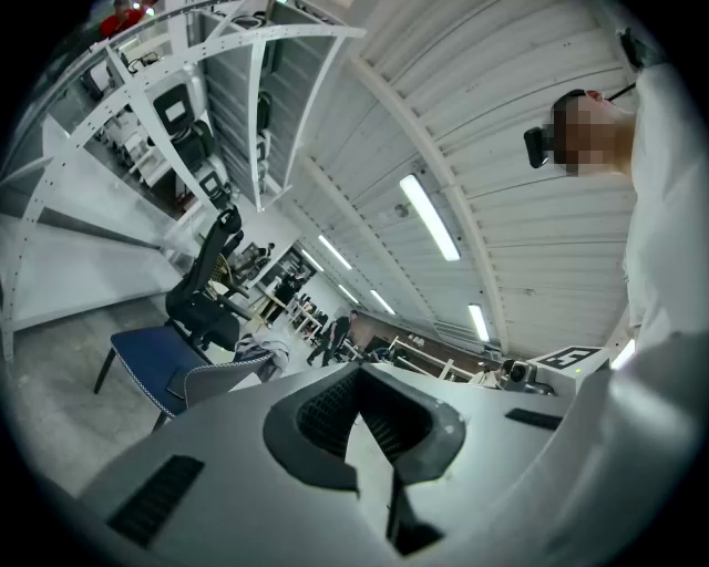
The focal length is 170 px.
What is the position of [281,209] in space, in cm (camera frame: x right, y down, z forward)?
(-249.5, -237.5, 509.4)

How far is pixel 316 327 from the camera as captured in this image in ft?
15.88

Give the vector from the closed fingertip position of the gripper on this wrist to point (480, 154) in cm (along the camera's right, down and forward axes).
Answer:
(116.1, -124.9, 103.0)

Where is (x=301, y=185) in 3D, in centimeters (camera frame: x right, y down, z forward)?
(-128.5, -224.4, 353.1)

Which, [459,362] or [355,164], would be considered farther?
[459,362]

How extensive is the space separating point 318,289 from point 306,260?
1103mm

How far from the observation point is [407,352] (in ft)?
15.12

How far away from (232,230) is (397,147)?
195.2 centimetres

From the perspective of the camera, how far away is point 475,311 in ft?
7.96

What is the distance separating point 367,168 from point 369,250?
202.7cm

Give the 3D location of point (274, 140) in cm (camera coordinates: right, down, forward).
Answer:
(-78.6, -134.6, 122.4)

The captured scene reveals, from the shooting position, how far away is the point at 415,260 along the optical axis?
320.3cm

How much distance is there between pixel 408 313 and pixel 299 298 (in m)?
3.48

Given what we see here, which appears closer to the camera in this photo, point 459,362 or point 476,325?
point 476,325

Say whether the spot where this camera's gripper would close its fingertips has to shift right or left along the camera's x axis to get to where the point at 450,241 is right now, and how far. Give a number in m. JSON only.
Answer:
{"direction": "right", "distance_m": 1.114}

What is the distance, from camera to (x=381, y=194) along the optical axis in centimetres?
244.1

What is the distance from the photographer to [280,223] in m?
5.20

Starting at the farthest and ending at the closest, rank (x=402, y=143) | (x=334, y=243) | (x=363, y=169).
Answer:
(x=334, y=243)
(x=363, y=169)
(x=402, y=143)

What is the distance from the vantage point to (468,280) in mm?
2565

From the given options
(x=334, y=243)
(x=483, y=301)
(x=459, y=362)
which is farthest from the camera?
(x=334, y=243)

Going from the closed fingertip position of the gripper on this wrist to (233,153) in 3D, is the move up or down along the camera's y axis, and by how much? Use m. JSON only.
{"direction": "up", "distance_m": 1.095}

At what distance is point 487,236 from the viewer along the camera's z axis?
175.0 centimetres

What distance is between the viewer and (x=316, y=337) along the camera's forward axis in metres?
4.80

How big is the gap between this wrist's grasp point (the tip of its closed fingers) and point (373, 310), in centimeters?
541.1

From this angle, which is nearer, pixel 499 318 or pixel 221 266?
pixel 221 266

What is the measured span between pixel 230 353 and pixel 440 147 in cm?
316.6

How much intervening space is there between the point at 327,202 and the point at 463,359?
5.09m
